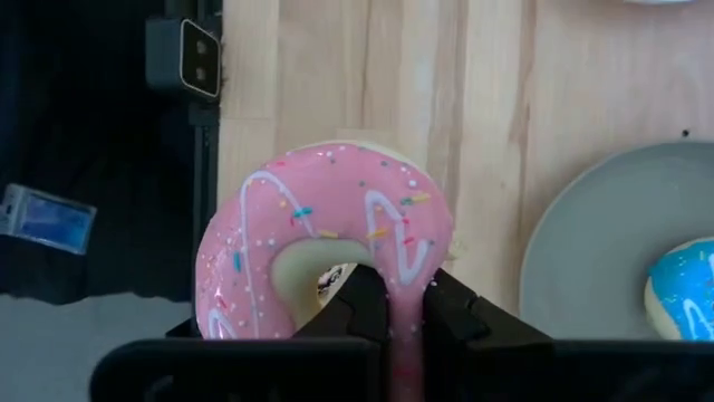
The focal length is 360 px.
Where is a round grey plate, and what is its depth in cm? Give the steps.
Location: (580, 239)
Endpoints: (530, 239), (691, 239)
Apparent size = 691 − 530 = 161 px
Actual size ≈ 10.5 cm
Distance from the camera = focal length × actual size ÷ apparent size = 360 × 10.5 ÷ 161 = 23.5 cm
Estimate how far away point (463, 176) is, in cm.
25.3
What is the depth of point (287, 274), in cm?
9.3
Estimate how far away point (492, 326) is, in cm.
6.2
